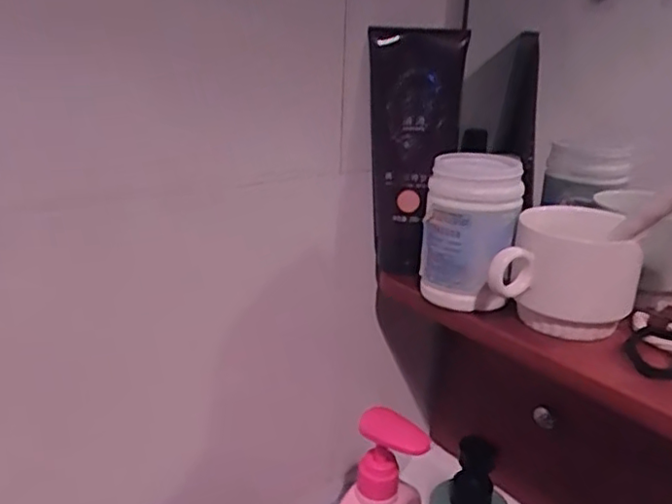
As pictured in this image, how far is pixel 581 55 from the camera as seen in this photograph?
62.6cm

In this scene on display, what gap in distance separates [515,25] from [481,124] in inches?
3.48

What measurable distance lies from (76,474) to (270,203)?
0.892 feet

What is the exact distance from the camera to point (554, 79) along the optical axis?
620 millimetres

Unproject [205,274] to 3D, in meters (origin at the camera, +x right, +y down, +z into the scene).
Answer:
(-0.109, 0.019, 0.527)

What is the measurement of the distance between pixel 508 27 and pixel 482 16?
4.2 centimetres

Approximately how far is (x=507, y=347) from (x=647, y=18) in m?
0.453

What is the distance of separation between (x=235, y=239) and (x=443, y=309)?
174 mm

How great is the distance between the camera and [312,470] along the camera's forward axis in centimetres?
59.4

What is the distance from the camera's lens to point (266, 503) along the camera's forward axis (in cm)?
56.0

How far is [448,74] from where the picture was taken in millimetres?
458

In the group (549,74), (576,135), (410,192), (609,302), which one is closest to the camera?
(609,302)

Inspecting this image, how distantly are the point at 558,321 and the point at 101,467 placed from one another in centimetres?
37.7

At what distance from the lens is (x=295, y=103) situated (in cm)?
40.9

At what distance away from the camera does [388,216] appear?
1.637ft

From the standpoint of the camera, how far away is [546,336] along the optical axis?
419mm

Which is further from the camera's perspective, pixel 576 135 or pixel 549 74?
pixel 576 135

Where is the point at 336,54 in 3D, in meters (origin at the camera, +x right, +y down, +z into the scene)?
(0.000, -0.137, 0.435)

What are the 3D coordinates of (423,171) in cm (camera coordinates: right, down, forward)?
(6.7, -6.2, 48.3)

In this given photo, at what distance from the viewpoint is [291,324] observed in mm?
589

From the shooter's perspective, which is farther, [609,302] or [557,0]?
[557,0]

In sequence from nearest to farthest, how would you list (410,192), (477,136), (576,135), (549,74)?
1. (410,192)
2. (477,136)
3. (549,74)
4. (576,135)

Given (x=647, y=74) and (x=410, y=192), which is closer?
(x=410, y=192)
